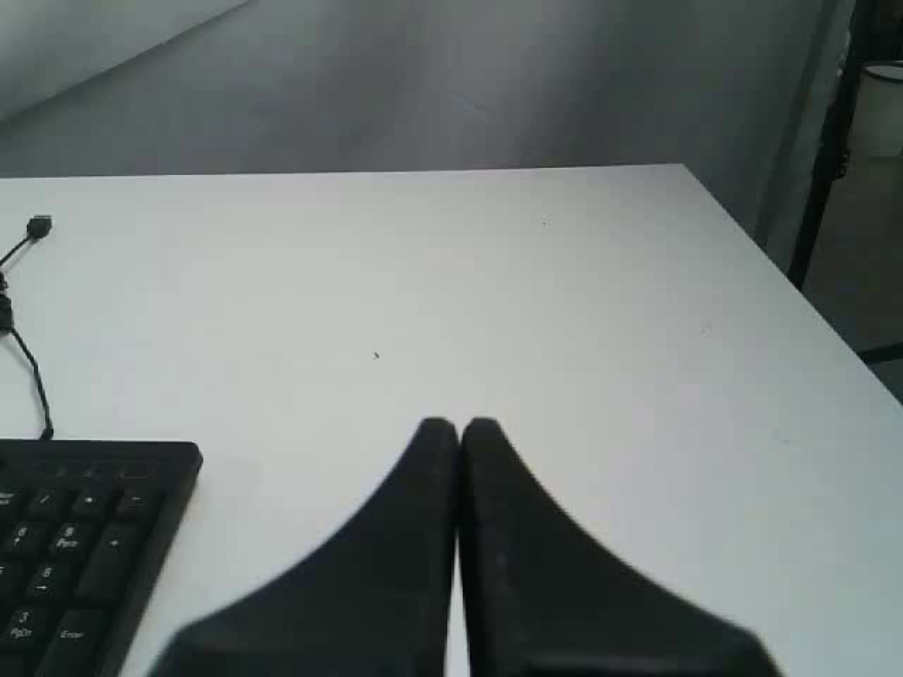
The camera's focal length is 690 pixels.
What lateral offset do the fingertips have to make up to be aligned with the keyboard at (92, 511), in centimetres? 15.5 cm left, more or less.
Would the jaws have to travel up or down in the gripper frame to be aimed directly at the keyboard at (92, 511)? Move down.
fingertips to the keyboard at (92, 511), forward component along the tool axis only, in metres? 0.157 m or so.
